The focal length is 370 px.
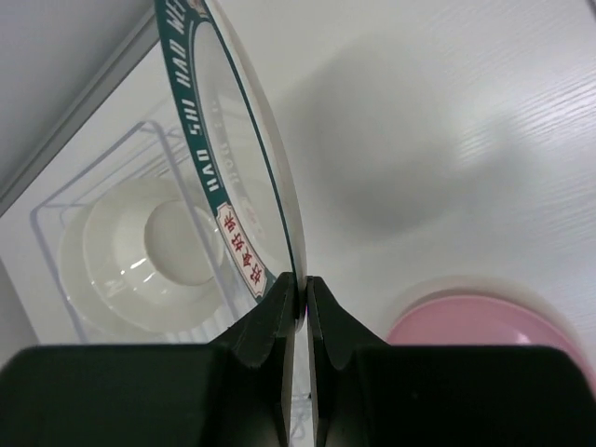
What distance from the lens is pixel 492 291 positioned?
0.355 meters

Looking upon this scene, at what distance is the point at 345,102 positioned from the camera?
0.385m

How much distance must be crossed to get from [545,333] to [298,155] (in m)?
0.307

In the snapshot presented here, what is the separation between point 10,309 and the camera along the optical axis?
0.905m

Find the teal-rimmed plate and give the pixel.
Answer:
(230, 177)

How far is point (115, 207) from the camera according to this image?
381 mm

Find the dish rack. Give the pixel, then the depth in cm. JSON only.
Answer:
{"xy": [47, 218], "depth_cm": 71.4}

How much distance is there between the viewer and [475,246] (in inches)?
13.98

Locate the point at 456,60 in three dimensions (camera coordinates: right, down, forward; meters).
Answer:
(0.138, -0.152, 0.329)

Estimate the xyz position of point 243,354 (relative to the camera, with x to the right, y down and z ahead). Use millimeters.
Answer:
(-12, 24, 71)

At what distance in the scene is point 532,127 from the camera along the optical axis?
0.313 metres

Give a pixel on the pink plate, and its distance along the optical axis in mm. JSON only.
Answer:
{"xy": [484, 326], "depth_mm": 358}

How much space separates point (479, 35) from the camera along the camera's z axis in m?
0.317

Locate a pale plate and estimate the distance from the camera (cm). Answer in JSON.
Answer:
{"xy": [148, 261], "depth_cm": 36.2}

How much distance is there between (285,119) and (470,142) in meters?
0.202

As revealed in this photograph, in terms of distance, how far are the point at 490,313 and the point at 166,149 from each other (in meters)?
0.459

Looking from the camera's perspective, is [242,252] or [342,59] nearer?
[242,252]

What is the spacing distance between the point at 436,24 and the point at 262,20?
194 mm

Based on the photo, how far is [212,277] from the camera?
0.412m

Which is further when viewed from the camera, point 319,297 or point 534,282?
point 534,282

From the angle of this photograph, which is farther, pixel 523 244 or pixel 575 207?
pixel 523 244
